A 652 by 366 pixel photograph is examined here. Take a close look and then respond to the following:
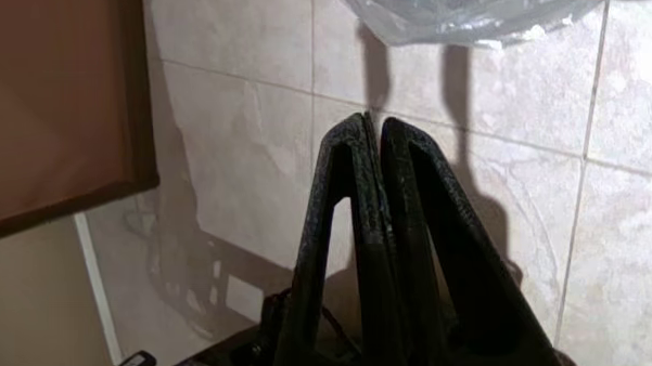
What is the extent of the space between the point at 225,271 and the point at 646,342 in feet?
1.861

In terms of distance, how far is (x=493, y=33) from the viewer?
328mm

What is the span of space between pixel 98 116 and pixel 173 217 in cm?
18.5

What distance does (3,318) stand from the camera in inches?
44.46

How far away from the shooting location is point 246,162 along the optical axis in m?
0.887

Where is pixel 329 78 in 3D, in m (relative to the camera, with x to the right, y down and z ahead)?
(0.003, -0.113, 0.753)

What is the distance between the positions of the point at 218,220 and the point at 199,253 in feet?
0.281

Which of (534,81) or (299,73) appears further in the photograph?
(299,73)

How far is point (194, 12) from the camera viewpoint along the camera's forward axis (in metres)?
0.872

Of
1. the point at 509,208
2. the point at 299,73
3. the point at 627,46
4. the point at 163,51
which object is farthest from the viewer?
the point at 163,51

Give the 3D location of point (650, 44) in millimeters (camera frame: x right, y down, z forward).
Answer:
(245, -105, 524)

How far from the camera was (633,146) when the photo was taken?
0.555 m

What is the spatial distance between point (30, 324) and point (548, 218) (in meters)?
0.903

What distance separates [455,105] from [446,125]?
0.076 feet

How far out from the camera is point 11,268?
3.669ft

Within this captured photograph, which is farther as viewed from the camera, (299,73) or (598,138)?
(299,73)

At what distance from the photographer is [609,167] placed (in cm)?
57.3

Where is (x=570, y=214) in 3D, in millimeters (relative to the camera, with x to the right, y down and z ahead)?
(212, 28, 608)

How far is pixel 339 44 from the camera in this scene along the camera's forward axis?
28.76 inches

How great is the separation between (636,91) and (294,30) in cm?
37.1

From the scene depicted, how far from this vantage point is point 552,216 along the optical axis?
2.033 ft

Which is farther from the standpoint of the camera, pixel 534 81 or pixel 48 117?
pixel 48 117

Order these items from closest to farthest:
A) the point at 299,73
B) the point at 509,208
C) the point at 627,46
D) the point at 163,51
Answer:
the point at 627,46 → the point at 509,208 → the point at 299,73 → the point at 163,51
